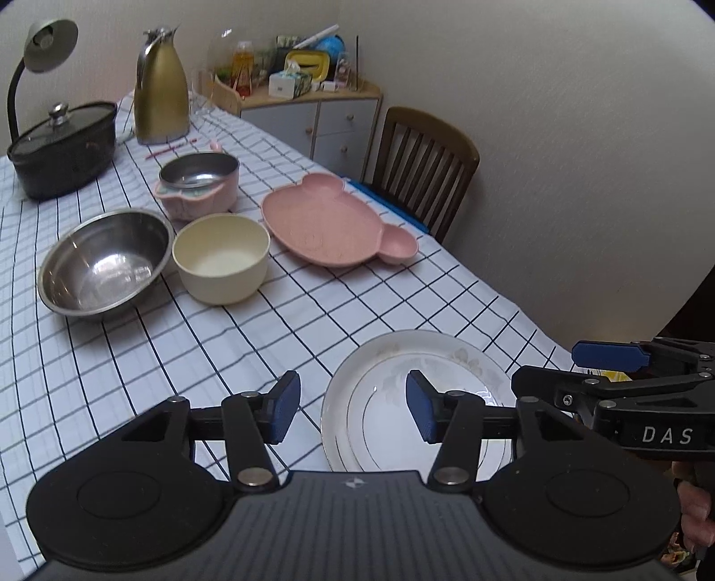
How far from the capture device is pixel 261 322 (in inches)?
13.71

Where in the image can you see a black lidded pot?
(62, 147)

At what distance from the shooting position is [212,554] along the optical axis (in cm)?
3.7

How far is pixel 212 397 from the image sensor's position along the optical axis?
27.9cm

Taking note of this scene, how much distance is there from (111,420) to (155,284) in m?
0.17

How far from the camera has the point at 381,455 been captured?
269mm

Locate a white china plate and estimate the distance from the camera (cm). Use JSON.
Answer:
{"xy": [388, 394], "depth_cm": 30.8}

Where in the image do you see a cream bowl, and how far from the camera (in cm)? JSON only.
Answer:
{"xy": [221, 256], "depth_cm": 38.6}

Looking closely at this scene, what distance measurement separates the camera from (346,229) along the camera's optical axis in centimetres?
47.8

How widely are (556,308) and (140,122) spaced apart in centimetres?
131.3

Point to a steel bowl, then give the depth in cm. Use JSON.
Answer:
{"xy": [104, 262], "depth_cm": 34.9}

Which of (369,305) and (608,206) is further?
(608,206)

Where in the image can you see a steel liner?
(198,185)

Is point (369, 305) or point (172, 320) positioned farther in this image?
point (369, 305)

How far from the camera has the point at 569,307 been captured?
94.1cm

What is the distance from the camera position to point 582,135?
0.69 meters

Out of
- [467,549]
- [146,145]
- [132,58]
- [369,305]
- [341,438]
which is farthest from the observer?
[132,58]

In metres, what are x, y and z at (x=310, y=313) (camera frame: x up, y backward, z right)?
(-0.016, -0.369, -0.048)

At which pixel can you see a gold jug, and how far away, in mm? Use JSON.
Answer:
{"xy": [161, 87], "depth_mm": 529}

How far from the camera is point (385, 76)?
1.04 metres

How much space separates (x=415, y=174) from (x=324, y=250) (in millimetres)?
822

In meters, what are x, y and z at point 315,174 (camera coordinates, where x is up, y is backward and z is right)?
(0.207, -0.527, -0.063)

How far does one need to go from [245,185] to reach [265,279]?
0.769 feet
